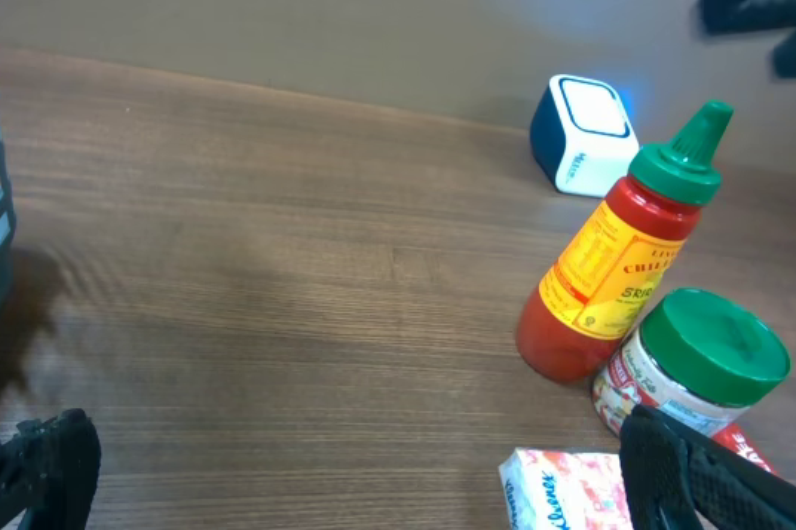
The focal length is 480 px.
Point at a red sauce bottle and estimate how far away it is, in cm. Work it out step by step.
Position in the image: (620, 263)
Edge pixels: (535, 370), (732, 112)
Span in pixels = sqrt((732 - 535)**2 + (370 - 112)**2) = 325 px
True span ~ 18.0 cm
Depth = focal length * true span / span in pixels = 480 * 18.0 / 325 = 26.6 cm
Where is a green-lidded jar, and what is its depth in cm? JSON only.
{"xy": [704, 357], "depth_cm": 23.9}
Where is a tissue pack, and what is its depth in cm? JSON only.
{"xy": [565, 493], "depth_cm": 22.8}
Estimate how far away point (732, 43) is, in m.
0.578
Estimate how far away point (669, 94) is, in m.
0.617
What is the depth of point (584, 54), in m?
0.576
